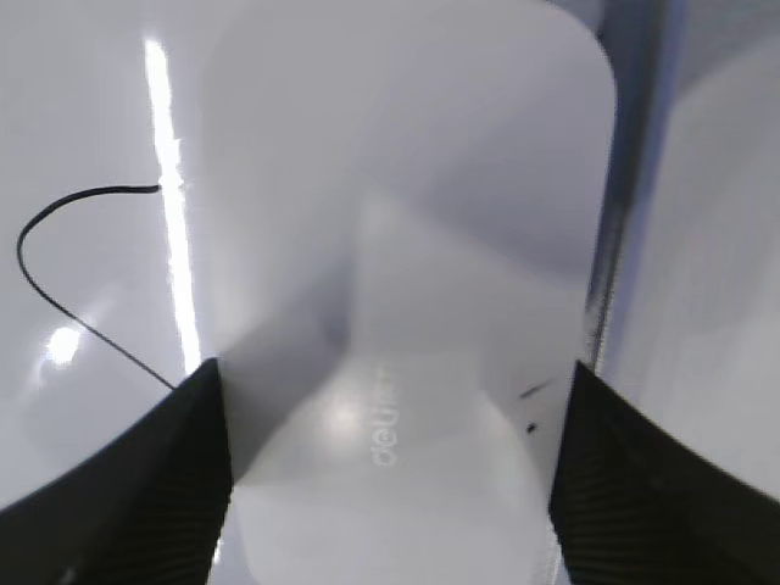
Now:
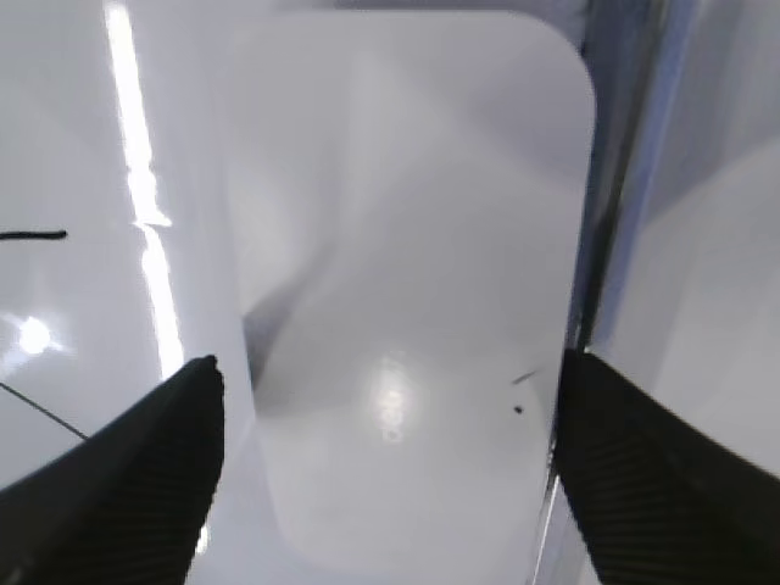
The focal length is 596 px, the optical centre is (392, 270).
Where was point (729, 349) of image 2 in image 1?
[756, 300]
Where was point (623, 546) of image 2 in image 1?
on the gripper
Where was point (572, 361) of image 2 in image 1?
on the gripper
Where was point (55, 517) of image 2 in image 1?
on the gripper
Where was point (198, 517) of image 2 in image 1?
on the gripper
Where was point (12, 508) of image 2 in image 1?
on the gripper
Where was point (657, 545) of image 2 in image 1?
on the gripper
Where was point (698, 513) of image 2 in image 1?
on the gripper
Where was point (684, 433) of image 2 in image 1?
on the gripper
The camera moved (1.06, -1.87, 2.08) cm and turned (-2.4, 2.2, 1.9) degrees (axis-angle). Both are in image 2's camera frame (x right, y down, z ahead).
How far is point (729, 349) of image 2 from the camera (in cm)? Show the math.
In image 1: (756, 300)
Lens distortion: small
Corrected for the turn = (756, 300) rotated by (2.4, -2.2, -1.9) degrees = (725, 263)
Shift in y = 263 − 349 = -86 px
Pixels from centre = 263 − 270 = -7 px
Depth = (focal length × move down − pixels from centre × move ahead) ÷ shift = (596 × (-1.87) − (-7) × 2.08) ÷ (-86) = (-1114.52 − (-14.56)) ÷ (-86) = -1099.96 ÷ (-86) = 12.8 cm
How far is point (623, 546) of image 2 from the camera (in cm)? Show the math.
In image 1: it moves with the camera, so can't triangulate
Estimated depth ≈ 9.2 cm
